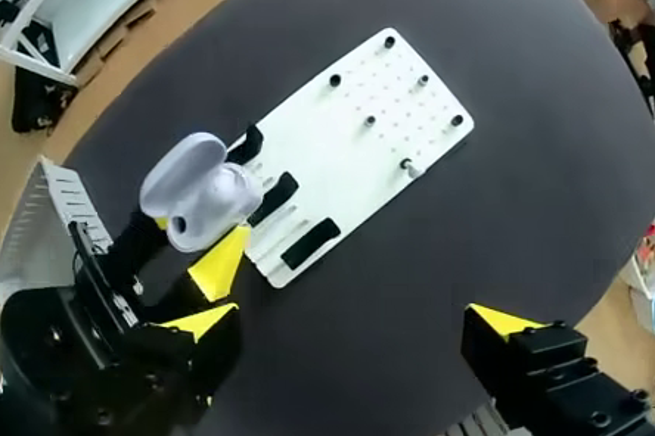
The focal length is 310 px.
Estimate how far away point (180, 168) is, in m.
0.12
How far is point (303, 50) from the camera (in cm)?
32.9
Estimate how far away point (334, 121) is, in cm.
32.9
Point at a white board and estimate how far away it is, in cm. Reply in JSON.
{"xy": [348, 168], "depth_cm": 33.2}
